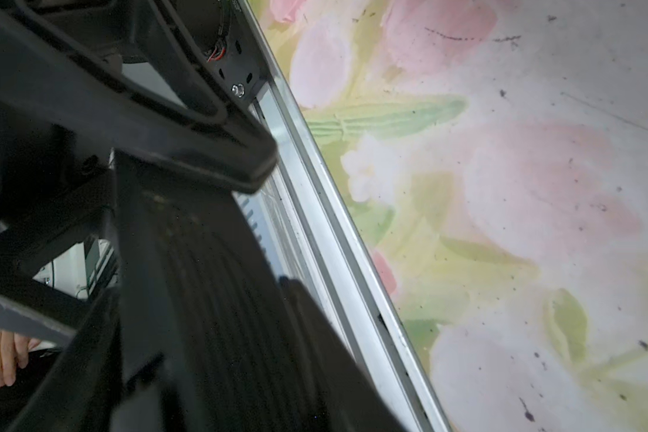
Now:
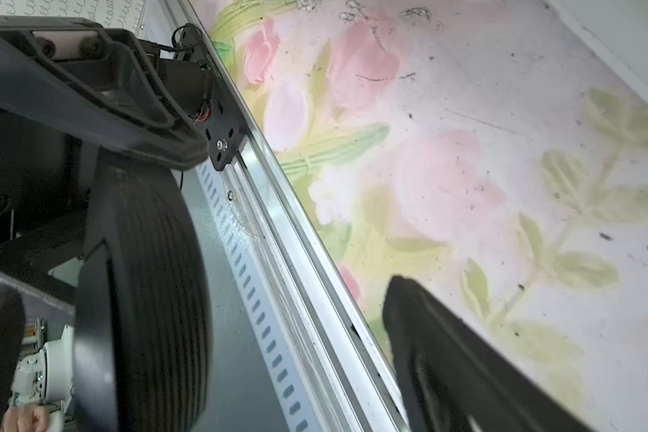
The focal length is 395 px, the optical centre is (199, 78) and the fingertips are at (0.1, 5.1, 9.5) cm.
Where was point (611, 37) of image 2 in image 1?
out of view
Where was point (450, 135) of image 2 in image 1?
[562, 129]
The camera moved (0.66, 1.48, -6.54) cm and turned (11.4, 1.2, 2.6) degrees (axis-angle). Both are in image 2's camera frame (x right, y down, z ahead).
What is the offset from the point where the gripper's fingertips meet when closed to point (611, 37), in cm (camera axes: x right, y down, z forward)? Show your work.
Match in image 1: out of view, so can't triangulate
Depth by eye ≈ 16.2 cm
Right of the camera = (x − centre x) × depth / focal length = (611 − 199) × 16.2 / 395 = 16.9 cm
Down from the camera = (y − centre y) × depth / focal length = (37 − 78) × 16.2 / 395 = -1.7 cm
From the fingertips = (right, down, depth) − fingertips = (16.9, -1.7, 16.2) − (0.1, 5.1, 9.5) = (16.8, -6.8, 6.7) cm
Between the fingers? no
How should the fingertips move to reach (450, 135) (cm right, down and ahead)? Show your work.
Match in image 1: (562, 129)
Lens distortion: small
With the camera's turn undone = (562, 129) rotated by (-11.4, -1.2, -2.6) degrees = (566, 193)
Shift in x = 566 − 450 = 116 px
Pixels from centre = 566 − 199 = 367 px
Depth = (focal length × move right − pixels from centre × move ahead) / shift = (395 × 0.66 − 367 × (-6.54)) / 116 = (260.7 − (-2400.18)) / 116 = 2660.88 / 116 = 22.9 cm
Right of the camera ≈ 14.6 cm
Down from the camera ≈ 3.1 cm
From the fingertips = (right, down, depth) − fingertips = (14.6, 3.1, 22.9) − (0.1, 5.1, 9.5) = (14.5, -2.0, 13.4) cm
Between the fingers? no
